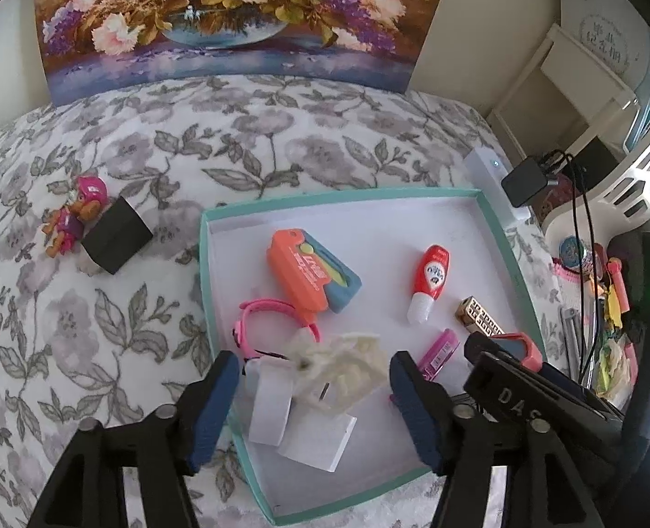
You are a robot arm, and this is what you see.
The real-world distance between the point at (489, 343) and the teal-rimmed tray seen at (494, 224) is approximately 18.8 centimeters.
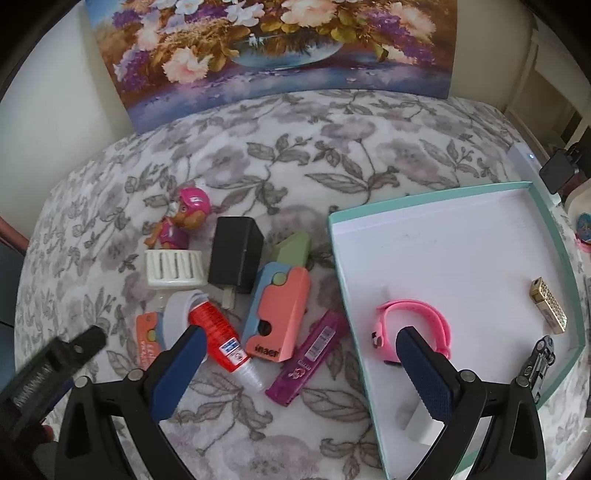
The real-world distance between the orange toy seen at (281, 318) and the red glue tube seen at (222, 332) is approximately 4.4 centimeters.
